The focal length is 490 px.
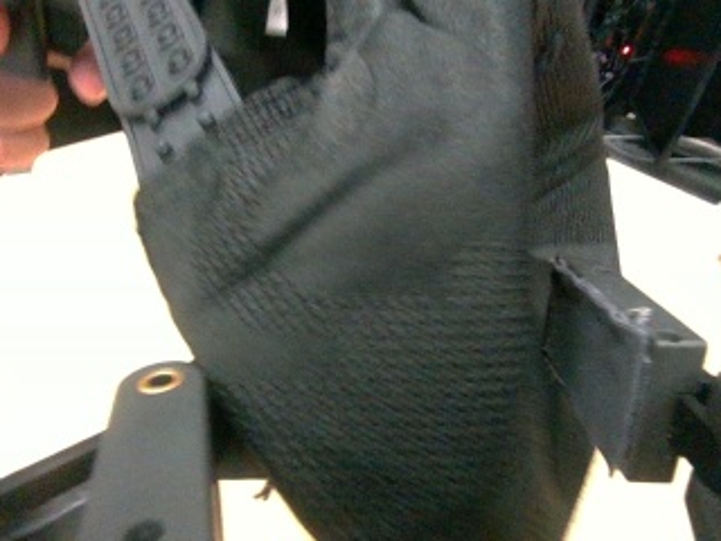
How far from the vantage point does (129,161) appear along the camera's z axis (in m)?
0.514

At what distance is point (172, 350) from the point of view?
331 mm

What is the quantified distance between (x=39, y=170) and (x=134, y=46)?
466 mm

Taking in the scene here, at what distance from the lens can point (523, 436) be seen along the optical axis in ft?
0.310

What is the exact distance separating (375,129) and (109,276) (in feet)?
1.151

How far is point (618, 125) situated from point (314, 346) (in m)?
2.344

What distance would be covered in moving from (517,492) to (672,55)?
2.053 metres

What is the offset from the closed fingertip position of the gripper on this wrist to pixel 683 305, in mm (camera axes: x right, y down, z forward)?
(248, 22, 272)

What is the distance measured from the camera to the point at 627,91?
195.7 centimetres

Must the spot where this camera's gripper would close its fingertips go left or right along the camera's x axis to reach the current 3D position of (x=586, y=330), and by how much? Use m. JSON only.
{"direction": "right", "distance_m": 0.025}

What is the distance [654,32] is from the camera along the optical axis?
1.804 metres

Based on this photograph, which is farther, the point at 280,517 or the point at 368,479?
the point at 280,517

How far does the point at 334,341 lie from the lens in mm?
91

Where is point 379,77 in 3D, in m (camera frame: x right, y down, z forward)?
(0.004, -0.038, 0.095)

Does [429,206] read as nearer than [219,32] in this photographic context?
Yes

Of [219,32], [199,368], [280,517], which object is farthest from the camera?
[280,517]

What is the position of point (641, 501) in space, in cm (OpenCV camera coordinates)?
(15.6, 12.8, 26.4)

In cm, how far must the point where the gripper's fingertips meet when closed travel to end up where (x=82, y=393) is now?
27.3

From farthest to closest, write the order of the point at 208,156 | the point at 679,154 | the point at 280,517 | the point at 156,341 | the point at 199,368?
the point at 679,154 > the point at 156,341 > the point at 280,517 > the point at 208,156 > the point at 199,368

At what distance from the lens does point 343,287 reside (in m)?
0.091

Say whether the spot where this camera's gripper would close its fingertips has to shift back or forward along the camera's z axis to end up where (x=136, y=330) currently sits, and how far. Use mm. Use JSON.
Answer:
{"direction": "forward", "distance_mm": 231}

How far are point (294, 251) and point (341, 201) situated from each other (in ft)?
0.042

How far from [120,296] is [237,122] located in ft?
1.023

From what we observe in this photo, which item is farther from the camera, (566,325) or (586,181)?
(586,181)

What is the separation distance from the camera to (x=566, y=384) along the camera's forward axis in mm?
87

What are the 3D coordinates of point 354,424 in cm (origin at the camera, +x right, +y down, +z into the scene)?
(-0.1, 2.8, 9.0)

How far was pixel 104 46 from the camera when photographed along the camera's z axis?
0.113 m
